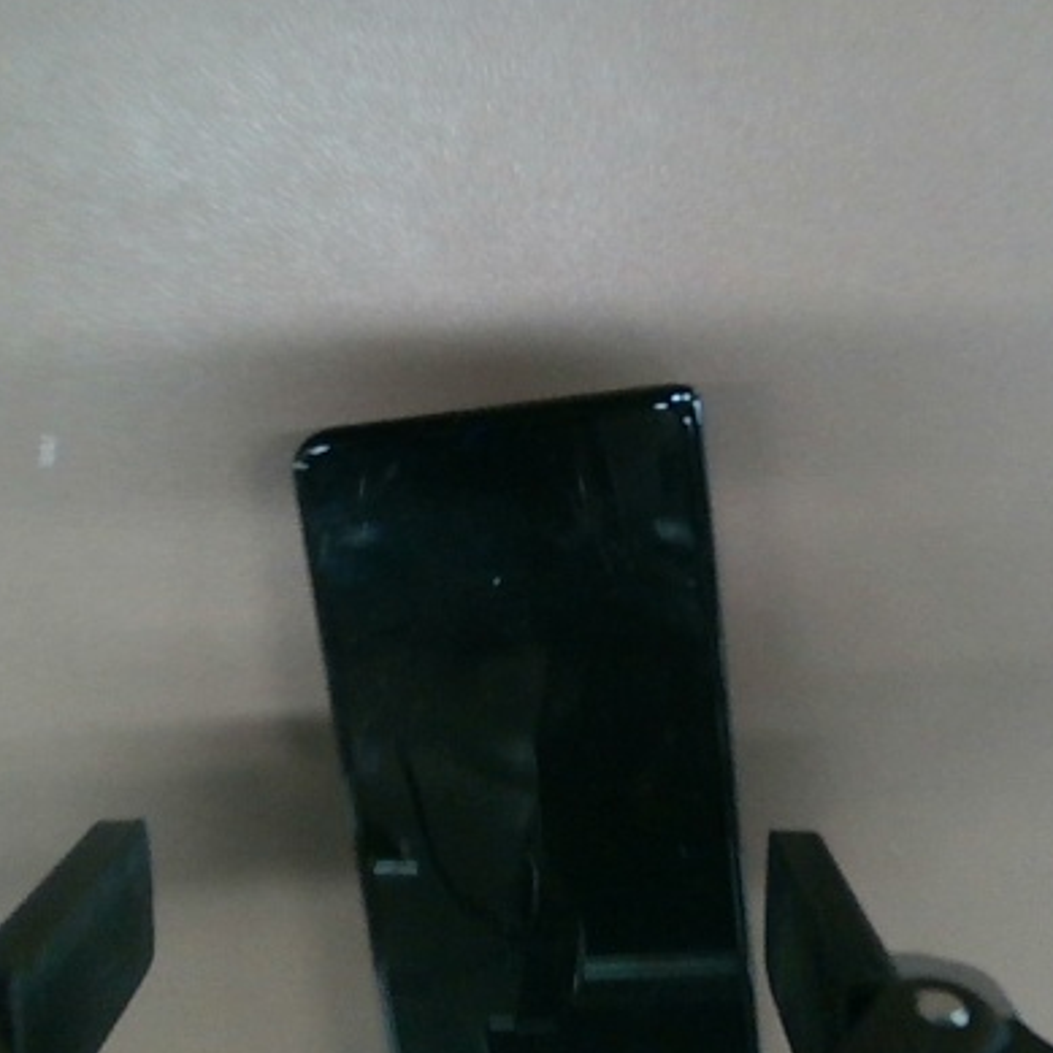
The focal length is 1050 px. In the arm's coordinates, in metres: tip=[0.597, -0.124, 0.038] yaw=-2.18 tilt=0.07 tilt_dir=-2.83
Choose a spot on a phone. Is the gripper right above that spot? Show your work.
Phone: pixel (518, 686)
Spot straight below the gripper: (468, 787)
Error right in the picture: about 0.009 m
Error up in the picture: about 0.019 m
Picture right, in the arm's axes = (cos(yaw), sin(yaw)) = (cos(-2.18), sin(-2.18)) = (-0.572, -0.820)
Picture up, in the arm's axes = (-sin(yaw), cos(yaw)) = (0.820, -0.572)
Move = error right * picture right + error up * picture up = 0.009 * (-0.572, -0.820) + 0.019 * (0.820, -0.572) = (0.010, -0.018) m
Goal = tip + move = (0.597, -0.124) + (0.010, -0.018) = (0.607, -0.142) m
Length of the move = sqrt(0.010^2 + (-0.018)^2) = 0.021 m
Lined up (within 0.02 m)? 0.021 >= 0.02, so no
